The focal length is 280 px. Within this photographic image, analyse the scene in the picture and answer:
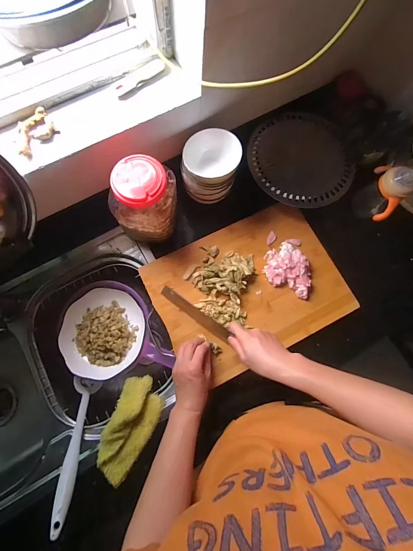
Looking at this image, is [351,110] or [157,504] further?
[351,110]

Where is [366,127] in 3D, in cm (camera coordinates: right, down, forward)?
(36.7, -34.6, 62.7)

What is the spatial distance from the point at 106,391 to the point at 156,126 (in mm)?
594

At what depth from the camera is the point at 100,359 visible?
0.620 m

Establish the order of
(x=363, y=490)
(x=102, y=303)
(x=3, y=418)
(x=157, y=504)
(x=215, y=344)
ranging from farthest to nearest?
(x=3, y=418), (x=102, y=303), (x=215, y=344), (x=157, y=504), (x=363, y=490)

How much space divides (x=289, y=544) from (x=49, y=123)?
0.591 metres

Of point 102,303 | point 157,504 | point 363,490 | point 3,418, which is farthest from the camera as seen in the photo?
point 3,418

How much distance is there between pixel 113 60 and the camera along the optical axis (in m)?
0.449

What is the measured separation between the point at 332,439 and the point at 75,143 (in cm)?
54.1

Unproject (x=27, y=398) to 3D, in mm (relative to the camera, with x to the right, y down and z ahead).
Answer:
(-481, 319, 769)

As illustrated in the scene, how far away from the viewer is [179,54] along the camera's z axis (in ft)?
1.490

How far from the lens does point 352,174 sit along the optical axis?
2.090ft

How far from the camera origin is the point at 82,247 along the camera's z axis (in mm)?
624

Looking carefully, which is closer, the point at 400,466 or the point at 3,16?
the point at 400,466

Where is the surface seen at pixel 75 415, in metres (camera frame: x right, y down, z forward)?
(-0.271, 0.280, 0.602)

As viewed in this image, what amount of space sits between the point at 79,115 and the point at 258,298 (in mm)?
491

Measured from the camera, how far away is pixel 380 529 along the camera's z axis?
24.3cm

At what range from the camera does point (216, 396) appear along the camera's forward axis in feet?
2.511

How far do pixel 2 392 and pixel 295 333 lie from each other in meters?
0.758

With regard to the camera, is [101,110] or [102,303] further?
[102,303]

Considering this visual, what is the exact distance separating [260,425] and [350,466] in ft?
0.538

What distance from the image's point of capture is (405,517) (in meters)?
0.243

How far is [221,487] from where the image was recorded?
33.0cm
